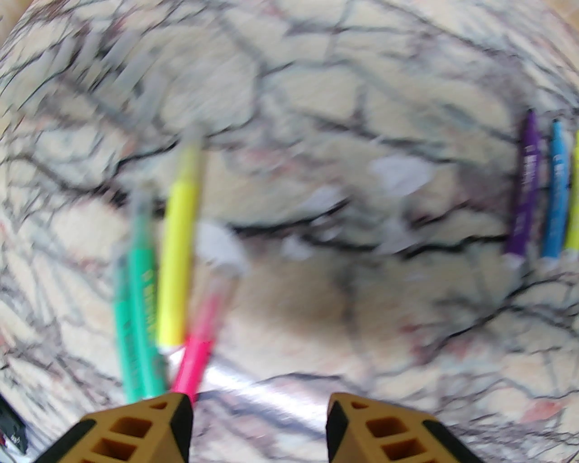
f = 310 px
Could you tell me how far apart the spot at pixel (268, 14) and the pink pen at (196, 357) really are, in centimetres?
Approx. 24 centimetres
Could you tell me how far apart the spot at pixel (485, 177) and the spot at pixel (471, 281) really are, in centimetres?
Approx. 6 centimetres
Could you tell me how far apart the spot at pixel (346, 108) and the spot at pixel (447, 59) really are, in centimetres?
Approx. 10 centimetres
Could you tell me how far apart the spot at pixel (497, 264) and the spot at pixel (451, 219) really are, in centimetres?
Approx. 5 centimetres
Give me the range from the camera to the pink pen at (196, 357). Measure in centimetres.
Approx. 16 centimetres
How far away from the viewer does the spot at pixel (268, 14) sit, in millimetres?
Approx. 178 millimetres
